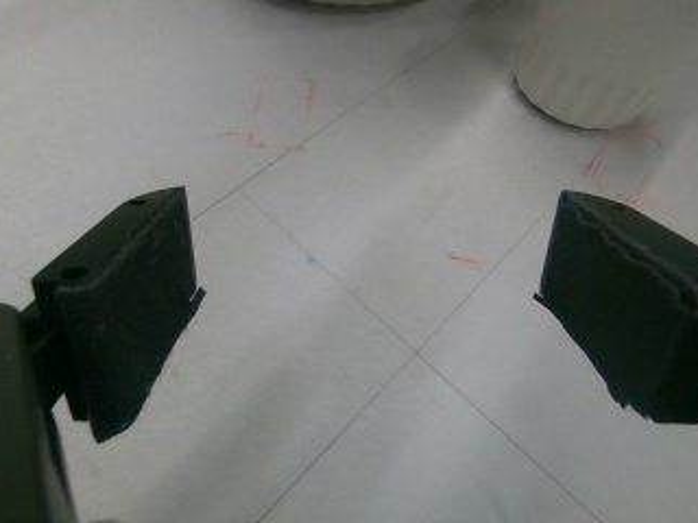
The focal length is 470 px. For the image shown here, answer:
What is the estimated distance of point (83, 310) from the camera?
0.07m

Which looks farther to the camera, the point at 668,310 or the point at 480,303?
the point at 480,303

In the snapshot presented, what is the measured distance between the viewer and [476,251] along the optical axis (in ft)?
0.59

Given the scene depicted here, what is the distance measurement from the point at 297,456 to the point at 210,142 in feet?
0.42

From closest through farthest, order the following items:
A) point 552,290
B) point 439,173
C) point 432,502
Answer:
point 552,290 < point 432,502 < point 439,173

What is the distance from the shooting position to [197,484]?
0.430 ft

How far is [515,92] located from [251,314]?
16.2 centimetres

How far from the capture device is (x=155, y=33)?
22.2 cm

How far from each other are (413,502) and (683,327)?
93 millimetres

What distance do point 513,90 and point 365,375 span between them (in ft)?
0.51

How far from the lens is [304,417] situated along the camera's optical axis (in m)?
0.14

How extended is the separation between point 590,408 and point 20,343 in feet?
0.52

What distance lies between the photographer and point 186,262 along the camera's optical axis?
0.10 meters

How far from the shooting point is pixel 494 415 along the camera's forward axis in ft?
0.49

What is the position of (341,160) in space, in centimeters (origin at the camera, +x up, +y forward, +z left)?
(4.2, 19.5, 0.3)

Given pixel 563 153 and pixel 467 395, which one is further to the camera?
pixel 563 153

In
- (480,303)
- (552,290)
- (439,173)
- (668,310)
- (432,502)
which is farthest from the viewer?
(439,173)

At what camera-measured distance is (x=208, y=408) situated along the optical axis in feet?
0.47

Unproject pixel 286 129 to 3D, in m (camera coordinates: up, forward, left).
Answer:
(0.056, 0.200, 0.026)

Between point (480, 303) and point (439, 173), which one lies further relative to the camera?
point (439, 173)

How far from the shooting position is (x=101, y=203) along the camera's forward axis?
0.17 meters

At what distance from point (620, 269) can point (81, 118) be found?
7.95 inches

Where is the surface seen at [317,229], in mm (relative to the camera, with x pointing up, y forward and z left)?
(12, 178, 12)
